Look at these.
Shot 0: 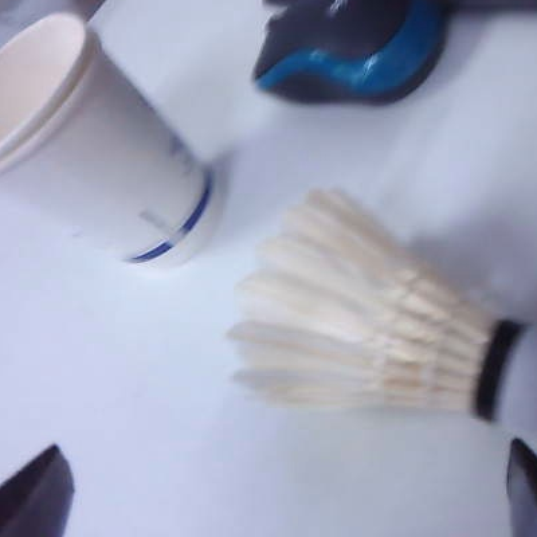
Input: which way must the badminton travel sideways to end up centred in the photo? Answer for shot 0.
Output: left
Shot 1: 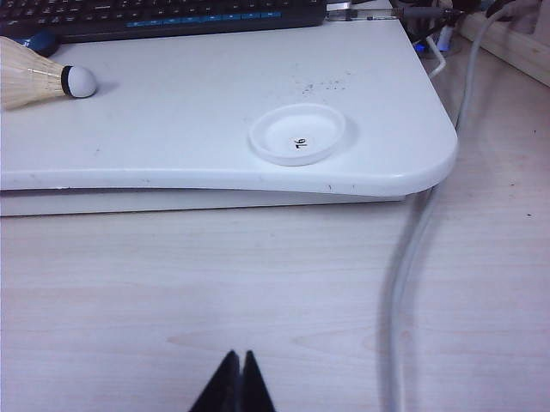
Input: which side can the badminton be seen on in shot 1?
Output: left
